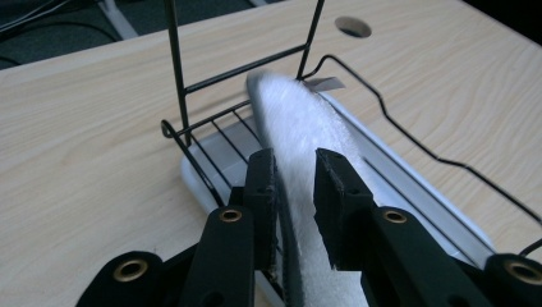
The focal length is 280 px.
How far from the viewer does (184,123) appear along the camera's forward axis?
17.8 cm

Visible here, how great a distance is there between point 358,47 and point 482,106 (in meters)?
0.153

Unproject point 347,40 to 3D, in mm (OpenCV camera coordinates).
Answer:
(93, -140, 340)

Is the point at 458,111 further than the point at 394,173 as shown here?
Yes

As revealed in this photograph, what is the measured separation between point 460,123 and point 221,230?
30.8 centimetres

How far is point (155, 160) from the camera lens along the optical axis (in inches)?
8.08

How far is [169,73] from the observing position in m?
0.258

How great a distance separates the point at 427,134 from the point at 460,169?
4.2 centimetres

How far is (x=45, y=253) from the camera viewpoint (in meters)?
0.160

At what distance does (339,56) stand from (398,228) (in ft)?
0.946

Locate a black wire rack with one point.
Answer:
[180,90]

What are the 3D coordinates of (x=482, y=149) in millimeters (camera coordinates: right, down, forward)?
(206, -5, 268)

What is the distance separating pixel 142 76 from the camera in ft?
0.824

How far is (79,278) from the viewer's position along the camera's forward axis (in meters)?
0.156

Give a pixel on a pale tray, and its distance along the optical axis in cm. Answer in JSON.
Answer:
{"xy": [409, 192], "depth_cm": 20.1}

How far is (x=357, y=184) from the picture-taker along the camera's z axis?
0.258ft

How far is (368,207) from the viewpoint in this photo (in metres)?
0.074

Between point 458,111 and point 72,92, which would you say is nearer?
point 72,92

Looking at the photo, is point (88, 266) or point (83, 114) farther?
point (83, 114)
